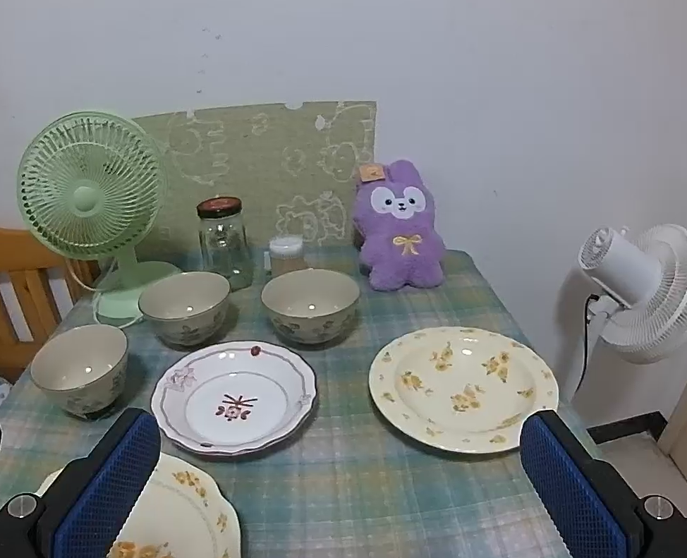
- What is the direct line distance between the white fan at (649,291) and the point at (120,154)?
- Approx. 88.2 cm.
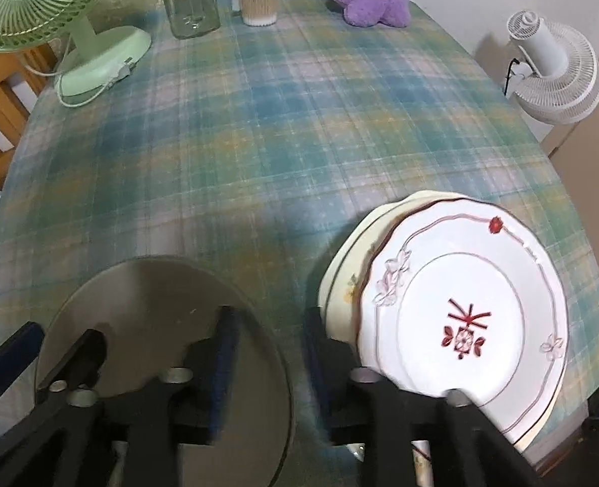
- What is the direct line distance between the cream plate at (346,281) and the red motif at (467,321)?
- Approx. 9.7 cm.
